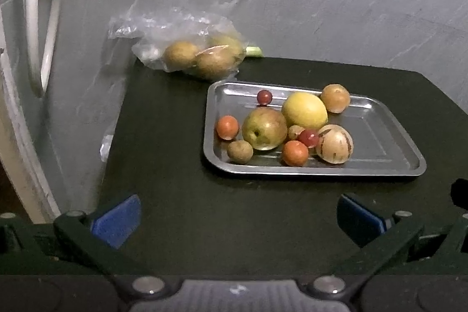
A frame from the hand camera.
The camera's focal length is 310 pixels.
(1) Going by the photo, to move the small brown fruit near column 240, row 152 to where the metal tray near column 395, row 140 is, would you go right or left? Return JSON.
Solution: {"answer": "right"}
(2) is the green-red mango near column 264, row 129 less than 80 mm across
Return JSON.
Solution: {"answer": true}
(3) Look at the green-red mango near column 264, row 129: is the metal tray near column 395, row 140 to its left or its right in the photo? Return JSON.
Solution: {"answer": "right"}
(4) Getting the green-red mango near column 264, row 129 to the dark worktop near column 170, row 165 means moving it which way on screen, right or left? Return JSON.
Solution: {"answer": "left"}
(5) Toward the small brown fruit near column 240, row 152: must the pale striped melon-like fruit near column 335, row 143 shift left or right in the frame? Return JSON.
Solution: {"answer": "left"}
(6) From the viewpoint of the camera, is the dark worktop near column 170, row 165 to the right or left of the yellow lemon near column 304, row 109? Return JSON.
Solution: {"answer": "left"}
